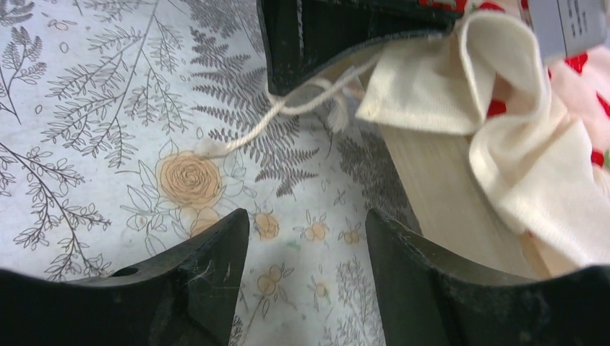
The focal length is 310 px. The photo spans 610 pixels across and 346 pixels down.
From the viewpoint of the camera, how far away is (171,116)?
0.678ft

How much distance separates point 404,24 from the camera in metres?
0.155

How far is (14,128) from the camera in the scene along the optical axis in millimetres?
152

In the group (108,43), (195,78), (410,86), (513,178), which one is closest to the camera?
(513,178)

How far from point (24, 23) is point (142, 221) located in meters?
0.133

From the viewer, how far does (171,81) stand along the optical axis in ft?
0.719

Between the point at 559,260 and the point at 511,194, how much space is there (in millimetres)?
42

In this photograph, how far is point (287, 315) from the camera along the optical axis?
0.623ft

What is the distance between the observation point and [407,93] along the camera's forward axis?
182 millimetres

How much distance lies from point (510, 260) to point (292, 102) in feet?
0.642

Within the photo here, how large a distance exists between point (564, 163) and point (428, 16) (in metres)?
0.097

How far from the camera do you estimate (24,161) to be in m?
0.149

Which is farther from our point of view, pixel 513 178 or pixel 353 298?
pixel 353 298

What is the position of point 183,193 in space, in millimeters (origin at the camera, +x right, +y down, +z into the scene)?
(-73, 12, 187)

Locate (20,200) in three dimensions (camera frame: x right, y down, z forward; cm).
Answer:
(-12.9, 1.3, 14.1)

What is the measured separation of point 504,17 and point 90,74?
223 millimetres

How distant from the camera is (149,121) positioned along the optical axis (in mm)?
196

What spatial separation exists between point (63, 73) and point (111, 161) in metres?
0.060

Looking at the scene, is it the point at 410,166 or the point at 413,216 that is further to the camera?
the point at 413,216

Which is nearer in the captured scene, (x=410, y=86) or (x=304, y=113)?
(x=410, y=86)

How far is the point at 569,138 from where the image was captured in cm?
15.6

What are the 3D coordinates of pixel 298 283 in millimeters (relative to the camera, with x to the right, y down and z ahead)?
(-4, 73, 205)

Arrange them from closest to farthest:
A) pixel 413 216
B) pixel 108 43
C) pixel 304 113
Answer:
pixel 108 43 < pixel 304 113 < pixel 413 216
